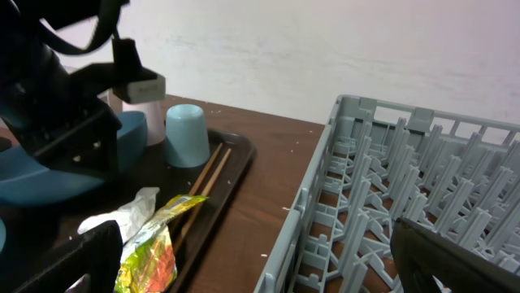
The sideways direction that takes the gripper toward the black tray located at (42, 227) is left.
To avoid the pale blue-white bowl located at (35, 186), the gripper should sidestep right.
